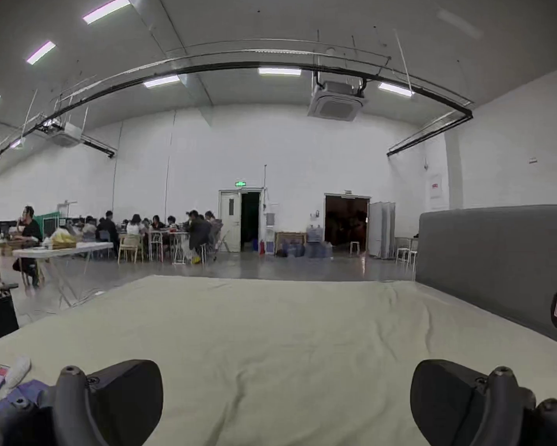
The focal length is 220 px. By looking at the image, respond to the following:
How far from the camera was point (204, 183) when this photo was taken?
283.70 inches

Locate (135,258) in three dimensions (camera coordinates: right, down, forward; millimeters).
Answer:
(-3384, 735, 4507)

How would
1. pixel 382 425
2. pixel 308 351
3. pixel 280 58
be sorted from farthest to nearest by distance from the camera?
pixel 280 58 > pixel 308 351 > pixel 382 425

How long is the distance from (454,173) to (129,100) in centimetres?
1162.2

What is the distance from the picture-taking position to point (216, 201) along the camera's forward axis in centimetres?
721.5

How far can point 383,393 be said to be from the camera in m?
0.340

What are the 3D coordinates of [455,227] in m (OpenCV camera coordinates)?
(1.019, -0.008, 1.019)

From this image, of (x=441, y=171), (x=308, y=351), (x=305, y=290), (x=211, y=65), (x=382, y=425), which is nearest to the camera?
(x=382, y=425)

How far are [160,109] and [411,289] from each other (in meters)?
9.156

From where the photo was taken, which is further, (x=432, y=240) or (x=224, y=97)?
(x=224, y=97)

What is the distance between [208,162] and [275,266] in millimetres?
4452

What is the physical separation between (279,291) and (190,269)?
11.634 ft

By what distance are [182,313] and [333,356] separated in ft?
1.953

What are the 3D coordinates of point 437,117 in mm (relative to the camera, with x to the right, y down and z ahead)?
(5872, -4221, 6461)

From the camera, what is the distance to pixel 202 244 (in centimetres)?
480.7

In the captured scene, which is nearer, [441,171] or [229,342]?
[229,342]

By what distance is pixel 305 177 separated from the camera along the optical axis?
7.328 metres

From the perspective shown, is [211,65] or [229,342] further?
[211,65]

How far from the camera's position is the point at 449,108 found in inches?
222.91

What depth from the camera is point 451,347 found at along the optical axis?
0.469 metres

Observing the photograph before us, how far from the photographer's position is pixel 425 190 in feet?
24.623

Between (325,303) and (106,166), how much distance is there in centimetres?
968.3

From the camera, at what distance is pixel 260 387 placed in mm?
385
